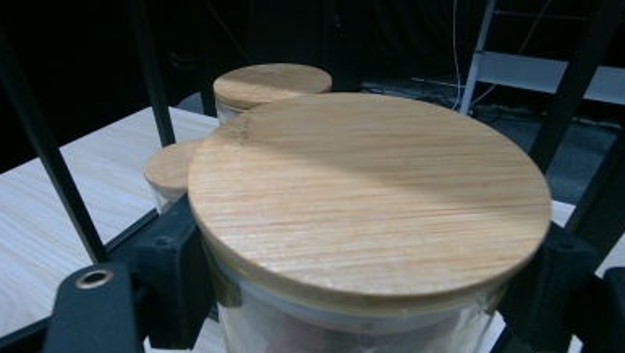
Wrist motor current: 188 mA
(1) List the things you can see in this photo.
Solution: There are three clear containers with round wooden lids, black bars, black gripper jaws, a pale wood-grain surface, and some cables in the background.
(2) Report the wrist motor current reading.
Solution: 188 mA
(3) How far back from the lens is the black shelf post at (36, 123)?
Solution: Approx. 219 millimetres
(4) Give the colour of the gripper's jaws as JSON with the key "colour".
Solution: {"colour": "black"}
(5) How much distance separates the camera from the round wooden lid at (368, 188)?
Solution: Approx. 68 millimetres
(6) How far do you reckon the black shelf post at (36, 123) is from the surface at (449, 17)?
Solution: Approx. 1979 millimetres
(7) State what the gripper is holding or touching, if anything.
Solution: The gripper's jaws are around a clear jar with a round wooden lid.
